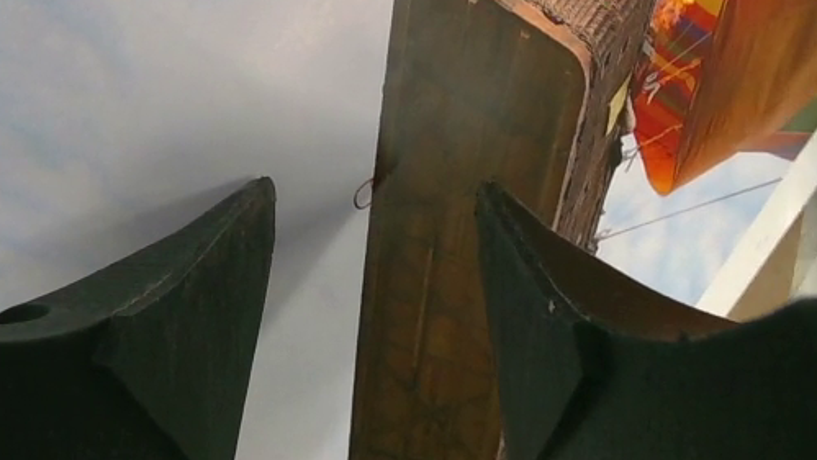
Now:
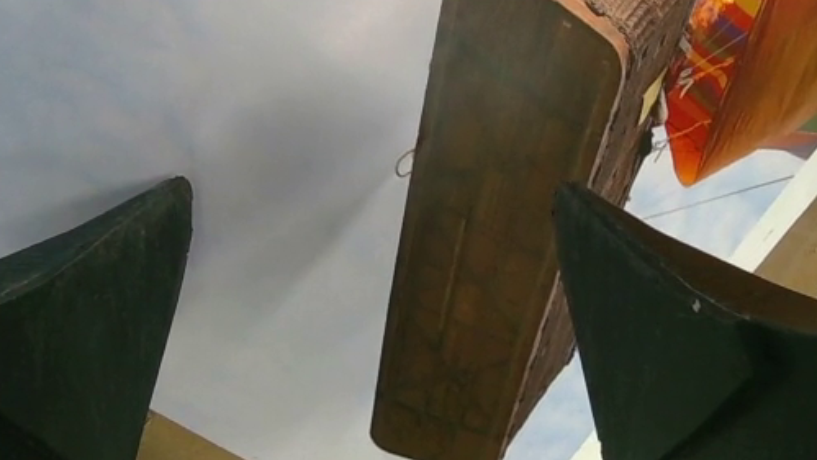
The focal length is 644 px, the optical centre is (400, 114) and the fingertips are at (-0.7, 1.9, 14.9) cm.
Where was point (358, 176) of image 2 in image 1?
[315, 213]
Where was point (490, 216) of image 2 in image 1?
[458, 244]
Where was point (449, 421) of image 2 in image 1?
out of view
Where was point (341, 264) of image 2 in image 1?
[306, 310]
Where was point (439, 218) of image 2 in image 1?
[404, 249]
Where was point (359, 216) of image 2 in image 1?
[321, 257]
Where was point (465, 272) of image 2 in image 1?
[437, 304]
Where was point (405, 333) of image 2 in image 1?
[376, 374]
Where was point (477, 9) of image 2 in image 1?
[429, 25]
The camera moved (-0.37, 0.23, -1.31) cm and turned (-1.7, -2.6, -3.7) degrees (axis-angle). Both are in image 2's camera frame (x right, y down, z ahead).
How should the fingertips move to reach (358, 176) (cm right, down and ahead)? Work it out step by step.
Match in image 1: (315, 213)
Lens distortion: small
With the camera's turn undone = (315, 213) rotated by (1.7, 2.6, 3.7) degrees = (339, 188)
Shift in x = 339 − 358 = -19 px
Pixels from centre = 339 − 400 = -61 px
Depth = (focal length × move right − pixels from centre × move ahead) ÷ shift = (644 × (-0.37) − (-61) × (-1.31)) ÷ (-19) = (-238.28 − 79.91) ÷ (-19) = -318.19 ÷ (-19) = 16.7 cm
Right of the camera = (x − centre x) × depth ÷ focal length = (358 − 400) × 16.7 ÷ 644 = -1.1 cm
Down from the camera = (y − centre y) × depth ÷ focal length = (176 − 114) × 16.7 ÷ 644 = 1.6 cm
From the fingertips = (right, down, depth) − fingertips = (-1.1, 1.6, 16.7) − (-0.7, 1.9, 14.9) = (-0.4, -0.3, 1.8) cm
If I closed now, would that point be between the fingertips? maybe
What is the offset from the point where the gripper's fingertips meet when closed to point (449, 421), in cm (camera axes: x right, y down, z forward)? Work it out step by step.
Match in image 1: out of view, so can't triangulate
Estimated depth ≈ 19.0 cm
Right of the camera = (x − centre x) × depth ÷ focal length = (449 − 400) × 19.0 ÷ 644 = 1.4 cm
Down from the camera = (y − centre y) × depth ÷ focal length = (421 − 114) × 19.0 ÷ 644 = 9.1 cm
From the fingertips = (right, down, depth) − fingertips = (1.4, 9.1, 19.0) − (-0.7, 1.9, 14.9) = (2.1, 7.2, 4.1) cm
If I closed now, would that point be between the fingertips? no
